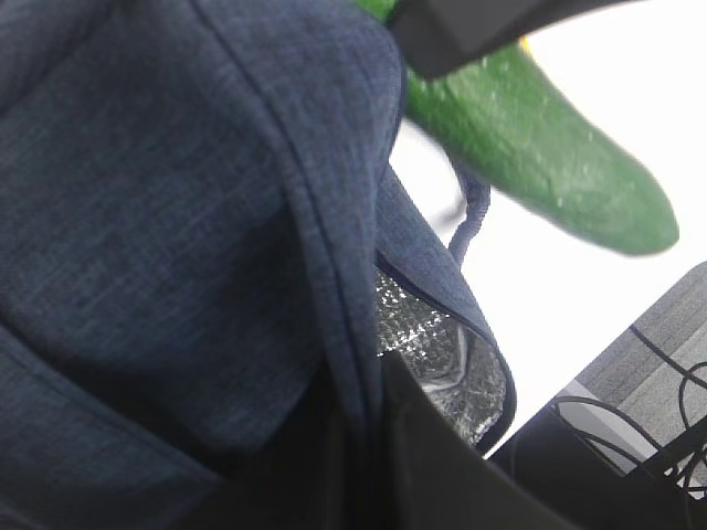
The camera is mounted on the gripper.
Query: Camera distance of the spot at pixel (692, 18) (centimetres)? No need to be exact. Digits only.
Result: 39
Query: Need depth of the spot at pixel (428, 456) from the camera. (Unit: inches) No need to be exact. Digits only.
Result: 3
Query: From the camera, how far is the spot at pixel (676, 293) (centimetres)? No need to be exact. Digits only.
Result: 147
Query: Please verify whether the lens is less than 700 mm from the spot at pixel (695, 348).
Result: no
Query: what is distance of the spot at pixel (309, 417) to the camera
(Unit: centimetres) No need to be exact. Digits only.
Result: 9
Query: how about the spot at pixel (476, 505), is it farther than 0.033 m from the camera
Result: yes
